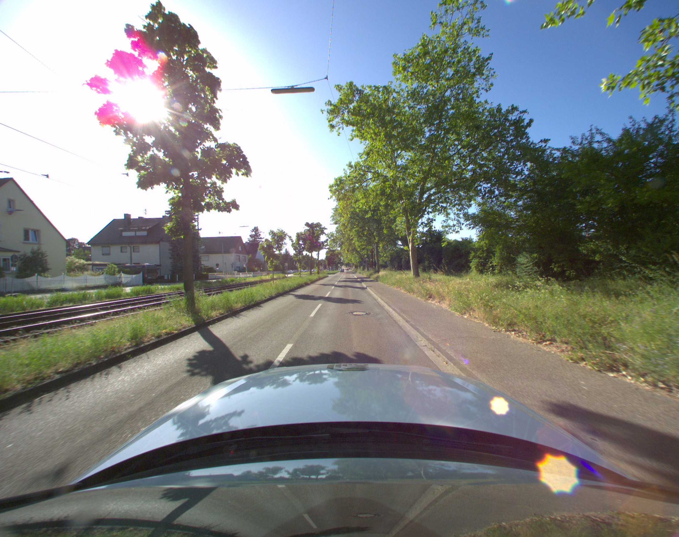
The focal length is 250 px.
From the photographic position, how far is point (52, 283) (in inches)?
835

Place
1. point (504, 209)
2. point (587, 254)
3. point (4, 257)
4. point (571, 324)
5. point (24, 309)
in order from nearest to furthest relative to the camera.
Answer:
1. point (571, 324)
2. point (24, 309)
3. point (587, 254)
4. point (504, 209)
5. point (4, 257)

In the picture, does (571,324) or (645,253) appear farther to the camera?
(645,253)

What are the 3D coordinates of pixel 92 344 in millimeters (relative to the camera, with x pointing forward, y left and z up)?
(4267, 4238, -1280)

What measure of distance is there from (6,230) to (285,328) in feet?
110

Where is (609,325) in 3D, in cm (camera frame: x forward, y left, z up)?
(429, -447, -98)

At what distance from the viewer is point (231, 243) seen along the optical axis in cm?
7093

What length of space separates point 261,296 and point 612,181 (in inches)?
552

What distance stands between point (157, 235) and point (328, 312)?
45197 mm

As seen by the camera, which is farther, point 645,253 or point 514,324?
point 645,253

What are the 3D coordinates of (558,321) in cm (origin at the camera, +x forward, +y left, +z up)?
(438, -369, -93)

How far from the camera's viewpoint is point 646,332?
3.34 metres

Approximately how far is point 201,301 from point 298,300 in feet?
13.9

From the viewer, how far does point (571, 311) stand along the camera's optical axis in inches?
204

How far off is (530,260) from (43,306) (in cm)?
2308

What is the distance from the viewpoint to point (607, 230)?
9923mm

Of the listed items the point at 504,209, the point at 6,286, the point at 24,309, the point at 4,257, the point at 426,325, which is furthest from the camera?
the point at 4,257

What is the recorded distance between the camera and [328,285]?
24.2 metres

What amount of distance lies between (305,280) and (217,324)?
17877mm

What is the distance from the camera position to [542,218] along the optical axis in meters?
10.8

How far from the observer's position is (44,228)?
84.6 feet

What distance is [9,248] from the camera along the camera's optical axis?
23.1m

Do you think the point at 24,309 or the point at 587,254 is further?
the point at 587,254
